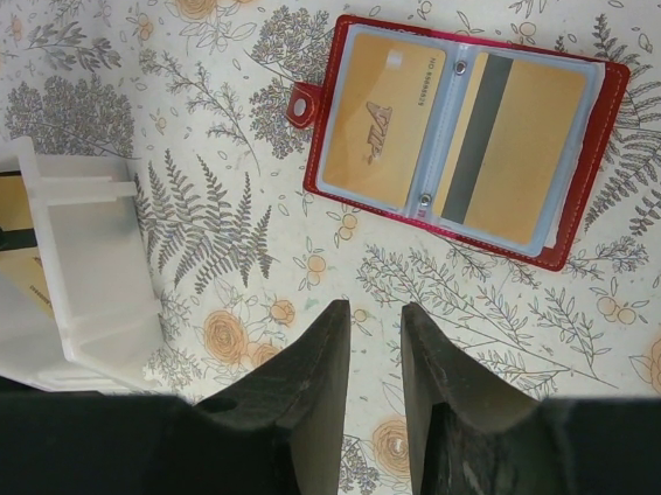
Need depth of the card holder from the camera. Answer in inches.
10.2
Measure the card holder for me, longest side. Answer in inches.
6.1
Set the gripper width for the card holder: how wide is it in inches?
4.0
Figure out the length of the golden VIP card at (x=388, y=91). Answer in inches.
3.4
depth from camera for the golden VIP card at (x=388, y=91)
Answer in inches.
10.8
